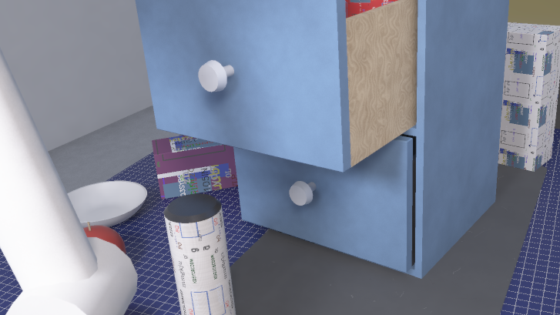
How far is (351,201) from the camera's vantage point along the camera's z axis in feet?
2.181

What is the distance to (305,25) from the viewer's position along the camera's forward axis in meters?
0.483

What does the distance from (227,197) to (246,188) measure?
0.403 ft

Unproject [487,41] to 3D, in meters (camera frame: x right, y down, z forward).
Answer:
(0.228, -0.127, 0.678)

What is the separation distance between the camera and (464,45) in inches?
24.81

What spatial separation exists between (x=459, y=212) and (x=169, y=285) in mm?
341

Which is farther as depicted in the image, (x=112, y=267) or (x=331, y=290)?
(x=331, y=290)

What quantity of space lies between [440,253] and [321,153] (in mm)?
247

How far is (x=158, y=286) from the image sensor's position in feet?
2.254

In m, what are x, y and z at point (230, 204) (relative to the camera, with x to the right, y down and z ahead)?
(-0.069, 0.066, 0.861)

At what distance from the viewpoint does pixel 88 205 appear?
0.879m

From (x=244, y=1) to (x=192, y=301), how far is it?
276mm

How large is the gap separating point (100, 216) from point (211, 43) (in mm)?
394

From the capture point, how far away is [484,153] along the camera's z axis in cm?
73.8

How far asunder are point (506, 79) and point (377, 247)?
0.352 meters

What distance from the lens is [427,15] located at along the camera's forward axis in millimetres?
552

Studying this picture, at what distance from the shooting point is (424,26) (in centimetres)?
55.4

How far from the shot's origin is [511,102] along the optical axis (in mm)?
864

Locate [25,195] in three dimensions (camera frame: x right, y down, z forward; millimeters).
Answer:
(-134, 20, 322)
